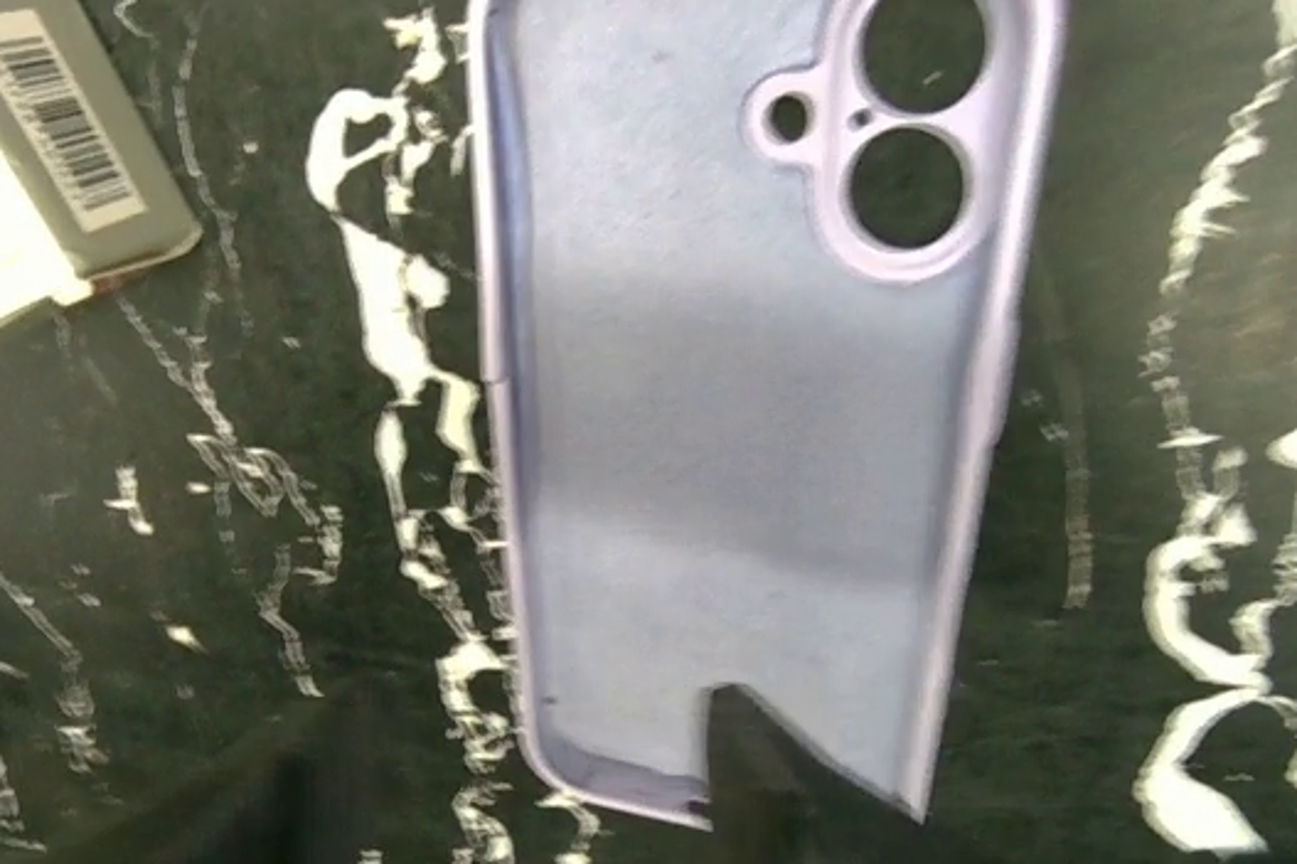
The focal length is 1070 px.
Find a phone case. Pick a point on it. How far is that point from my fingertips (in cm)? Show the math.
Where the fingertips would meet: at (531, 706), depth ≈ 14.9 cm
Phone case: at (749, 365), depth ≈ 16.5 cm
Forward = object depth - fingertip depth = 16.5 - 14.9 = 1.6 cm
Right of the fingertips ≈ 3.3 cm
Down from the fingertips ≈ -5.1 cm
Total distance = √(forward² + right² + down²) = √(1.6² + 3.3² + (-5.1)²) = 6.3 cm
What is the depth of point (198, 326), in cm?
19.8
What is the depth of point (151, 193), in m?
0.177
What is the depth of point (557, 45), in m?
0.150
